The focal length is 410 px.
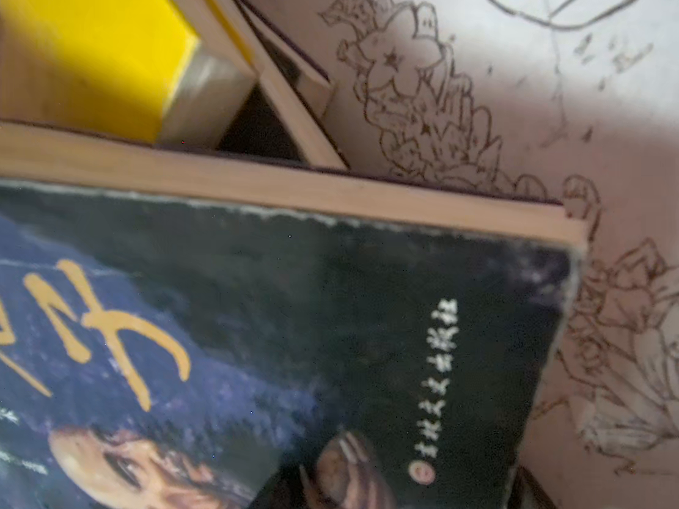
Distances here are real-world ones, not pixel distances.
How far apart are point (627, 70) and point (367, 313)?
0.062 meters

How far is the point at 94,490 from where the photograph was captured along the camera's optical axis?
0.132m

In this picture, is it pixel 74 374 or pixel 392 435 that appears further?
pixel 74 374

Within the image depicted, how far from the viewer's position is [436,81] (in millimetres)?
92

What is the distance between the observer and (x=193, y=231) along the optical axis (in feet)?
0.225

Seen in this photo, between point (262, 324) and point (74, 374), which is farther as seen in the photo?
point (74, 374)

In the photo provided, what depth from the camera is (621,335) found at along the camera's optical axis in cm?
7.4

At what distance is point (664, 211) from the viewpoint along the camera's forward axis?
0.067 metres

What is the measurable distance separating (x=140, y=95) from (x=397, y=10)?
0.058m

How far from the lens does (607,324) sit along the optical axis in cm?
7.5

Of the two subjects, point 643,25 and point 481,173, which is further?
point 481,173

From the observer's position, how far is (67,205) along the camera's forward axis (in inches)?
2.95

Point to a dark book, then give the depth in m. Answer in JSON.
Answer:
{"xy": [264, 315], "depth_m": 0.072}

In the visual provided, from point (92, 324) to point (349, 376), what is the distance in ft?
0.181

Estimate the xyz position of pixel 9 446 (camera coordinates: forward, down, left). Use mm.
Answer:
(144, 56, 101)

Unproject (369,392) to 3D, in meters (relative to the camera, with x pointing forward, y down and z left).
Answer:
(0.071, 0.022, -0.006)

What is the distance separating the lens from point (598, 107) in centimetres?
7.2

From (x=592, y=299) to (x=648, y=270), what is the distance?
1.1cm
